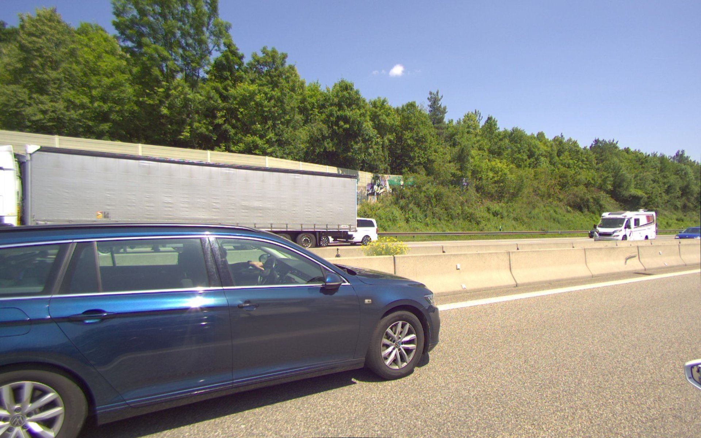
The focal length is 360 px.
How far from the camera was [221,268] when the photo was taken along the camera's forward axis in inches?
109

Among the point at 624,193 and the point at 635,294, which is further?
the point at 624,193

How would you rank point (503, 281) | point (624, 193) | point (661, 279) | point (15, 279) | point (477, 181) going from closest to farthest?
1. point (15, 279)
2. point (503, 281)
3. point (661, 279)
4. point (477, 181)
5. point (624, 193)

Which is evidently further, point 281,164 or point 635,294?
point 281,164

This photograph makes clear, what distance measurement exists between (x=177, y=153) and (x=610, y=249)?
23.5 meters

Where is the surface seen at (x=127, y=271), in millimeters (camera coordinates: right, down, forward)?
(-2216, 473, 3530)

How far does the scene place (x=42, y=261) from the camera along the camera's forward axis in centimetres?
233

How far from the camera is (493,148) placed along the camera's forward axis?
214ft

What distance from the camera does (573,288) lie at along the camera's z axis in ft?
26.8

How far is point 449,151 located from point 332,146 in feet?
73.8

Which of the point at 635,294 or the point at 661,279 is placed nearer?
the point at 635,294

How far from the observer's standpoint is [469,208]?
4450cm

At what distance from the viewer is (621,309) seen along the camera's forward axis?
247 inches

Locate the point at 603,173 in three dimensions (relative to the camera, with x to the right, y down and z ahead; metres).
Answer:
(47.02, -8.75, 67.48)

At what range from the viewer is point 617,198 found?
73042 millimetres

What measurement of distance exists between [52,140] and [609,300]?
85.3ft

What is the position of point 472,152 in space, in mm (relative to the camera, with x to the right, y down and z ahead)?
(17555, -9727, 52631)

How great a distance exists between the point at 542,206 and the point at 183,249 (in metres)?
64.0

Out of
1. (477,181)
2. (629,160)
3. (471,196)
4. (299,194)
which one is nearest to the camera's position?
(299,194)

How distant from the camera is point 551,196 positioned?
2400 inches

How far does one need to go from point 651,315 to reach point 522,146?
67.4m

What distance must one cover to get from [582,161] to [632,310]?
85.3 meters

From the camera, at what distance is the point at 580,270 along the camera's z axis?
405 inches
